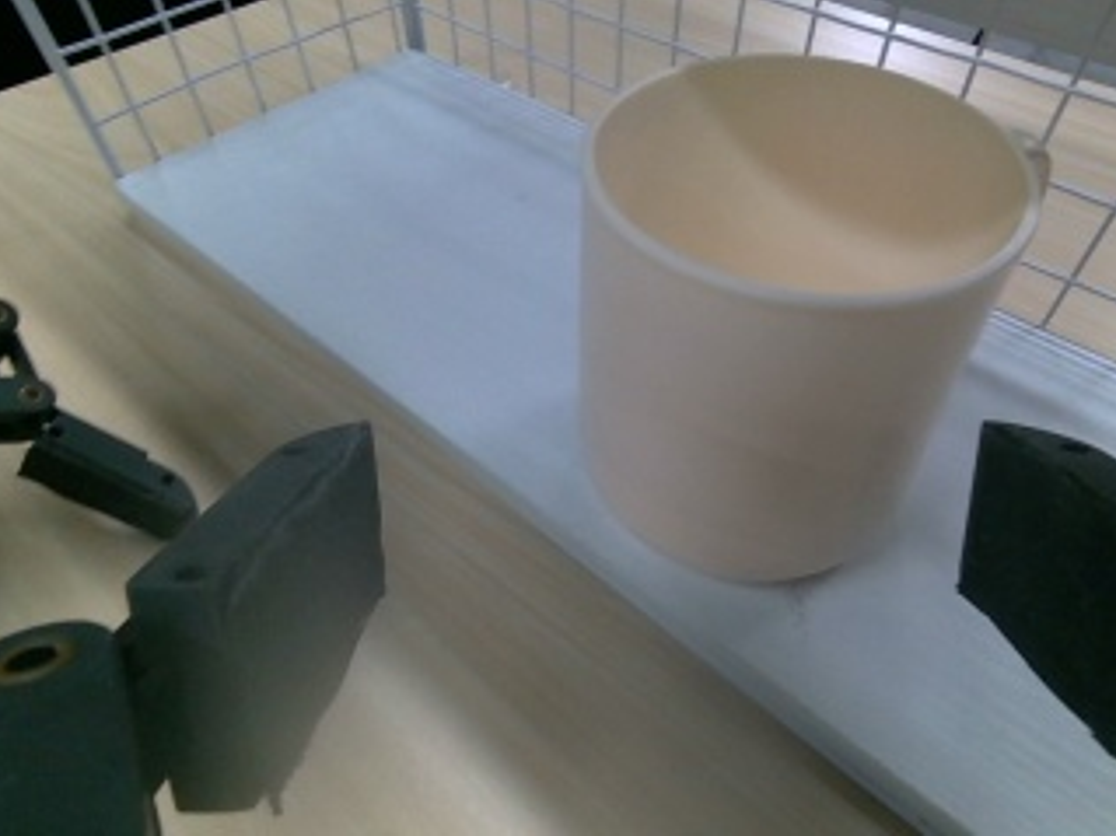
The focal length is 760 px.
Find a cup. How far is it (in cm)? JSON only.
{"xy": [792, 313], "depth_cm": 11.9}
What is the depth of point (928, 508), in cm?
19.9
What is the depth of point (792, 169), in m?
0.184
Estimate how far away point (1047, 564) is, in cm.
8.4
